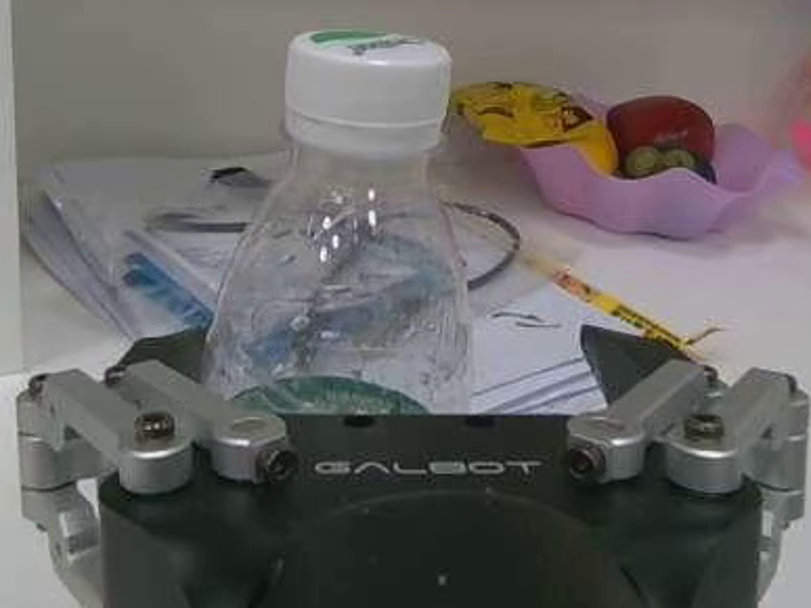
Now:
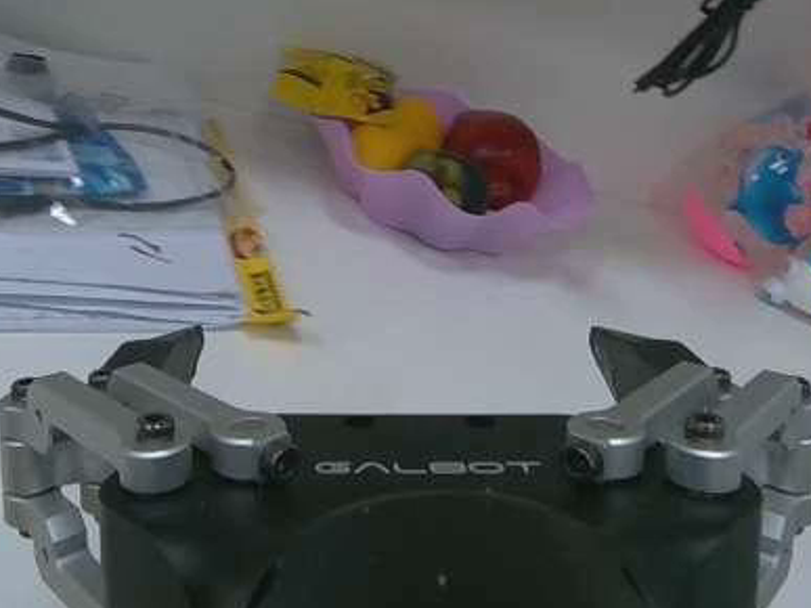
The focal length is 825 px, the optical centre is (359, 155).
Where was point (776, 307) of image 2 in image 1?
out of view
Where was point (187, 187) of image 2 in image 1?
[490, 251]
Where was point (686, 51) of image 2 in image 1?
out of view
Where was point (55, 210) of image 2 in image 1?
hidden
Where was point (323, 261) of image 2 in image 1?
[627, 282]
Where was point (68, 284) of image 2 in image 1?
[516, 380]
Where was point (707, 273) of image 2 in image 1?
out of view
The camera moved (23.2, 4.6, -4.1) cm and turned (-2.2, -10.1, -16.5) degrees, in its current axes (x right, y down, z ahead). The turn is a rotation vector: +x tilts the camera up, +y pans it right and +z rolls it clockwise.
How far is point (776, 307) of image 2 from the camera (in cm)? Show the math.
Match in image 1: out of view, so can't triangulate
Depth ≈ 63.4 cm
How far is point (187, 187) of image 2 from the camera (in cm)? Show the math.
Match in image 1: (490, 251)
Lens distortion: small
Without the rotation = (490, 251) rotated by (2.2, 10.1, 16.5) degrees = (612, 278)
Disparity in x = 612 − 187 = 425 px
Pixels from centre = 612 − 359 = 253 px
Depth = (focal length × move right − pixels from centre × move ahead) ÷ disparity = (825 × 23.2 − 253 × (-4.1)) ÷ 425 = (19140 − (-1037.3)) ÷ 425 = 20177.3 ÷ 425 = 47.5 cm
